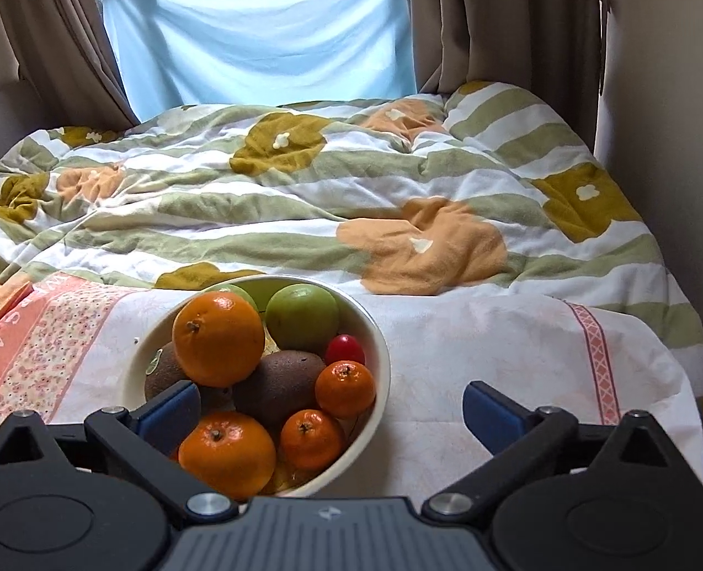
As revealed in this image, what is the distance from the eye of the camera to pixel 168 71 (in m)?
1.358

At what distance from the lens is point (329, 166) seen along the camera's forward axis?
0.822 metres

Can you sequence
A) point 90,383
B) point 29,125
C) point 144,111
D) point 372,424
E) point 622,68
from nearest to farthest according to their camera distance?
point 372,424 < point 90,383 < point 622,68 < point 29,125 < point 144,111

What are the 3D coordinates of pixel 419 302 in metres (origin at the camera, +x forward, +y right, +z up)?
(0.359, 0.060, -0.014)

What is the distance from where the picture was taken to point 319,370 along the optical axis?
26.6cm

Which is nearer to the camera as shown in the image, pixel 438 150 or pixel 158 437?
pixel 158 437

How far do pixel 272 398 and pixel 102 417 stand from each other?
17.5 centimetres

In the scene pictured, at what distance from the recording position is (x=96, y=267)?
0.772m

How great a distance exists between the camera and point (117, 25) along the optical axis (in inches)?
47.46

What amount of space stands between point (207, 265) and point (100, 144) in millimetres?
902

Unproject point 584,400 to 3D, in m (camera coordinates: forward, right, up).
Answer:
(0.261, 0.174, -0.084)

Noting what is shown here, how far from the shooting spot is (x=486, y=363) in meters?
0.298

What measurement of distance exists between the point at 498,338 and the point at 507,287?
31.3cm

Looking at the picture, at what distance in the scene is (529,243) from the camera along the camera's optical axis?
645 millimetres

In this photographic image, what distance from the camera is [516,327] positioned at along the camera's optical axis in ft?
1.046

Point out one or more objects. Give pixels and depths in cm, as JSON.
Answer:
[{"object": "kiwi", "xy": [160, 373], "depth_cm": 26.1}, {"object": "big orange", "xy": [219, 337], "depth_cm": 23.3}]

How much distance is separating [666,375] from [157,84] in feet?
5.832

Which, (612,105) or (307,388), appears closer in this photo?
(307,388)
